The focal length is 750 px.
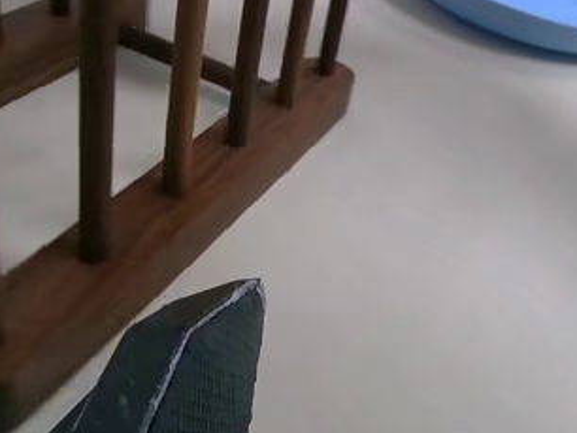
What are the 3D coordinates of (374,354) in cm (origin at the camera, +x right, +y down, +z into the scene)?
(2.5, 4.0, 21.5)

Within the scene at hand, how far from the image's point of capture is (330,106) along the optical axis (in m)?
0.31

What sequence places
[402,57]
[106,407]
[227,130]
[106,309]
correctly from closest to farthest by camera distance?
[106,407], [106,309], [227,130], [402,57]

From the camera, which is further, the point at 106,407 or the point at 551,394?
the point at 551,394

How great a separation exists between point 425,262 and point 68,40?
163mm

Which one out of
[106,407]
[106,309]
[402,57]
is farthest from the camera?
[402,57]

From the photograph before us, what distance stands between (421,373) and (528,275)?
0.235 feet

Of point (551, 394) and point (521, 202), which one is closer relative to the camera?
point (551, 394)

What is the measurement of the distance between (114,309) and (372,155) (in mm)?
141

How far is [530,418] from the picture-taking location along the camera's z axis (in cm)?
20.3

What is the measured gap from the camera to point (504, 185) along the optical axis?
1.007 feet

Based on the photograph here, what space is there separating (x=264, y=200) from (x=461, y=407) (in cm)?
10.3

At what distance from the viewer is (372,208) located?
0.28 meters

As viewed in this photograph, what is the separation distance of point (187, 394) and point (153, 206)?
0.502 feet

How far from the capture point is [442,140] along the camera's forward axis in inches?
12.97

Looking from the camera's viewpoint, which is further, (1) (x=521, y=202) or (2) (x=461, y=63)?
(2) (x=461, y=63)

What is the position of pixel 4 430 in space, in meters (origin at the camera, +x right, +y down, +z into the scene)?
(-0.062, 0.048, 0.176)

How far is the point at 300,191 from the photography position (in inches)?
10.83

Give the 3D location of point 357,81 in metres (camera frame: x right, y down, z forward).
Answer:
(0.034, -0.065, 0.360)

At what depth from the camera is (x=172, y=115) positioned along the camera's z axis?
21.6 centimetres

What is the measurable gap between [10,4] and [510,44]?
27.5cm

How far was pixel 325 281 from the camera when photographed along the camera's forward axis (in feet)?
0.78

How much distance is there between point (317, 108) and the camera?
0.967 ft
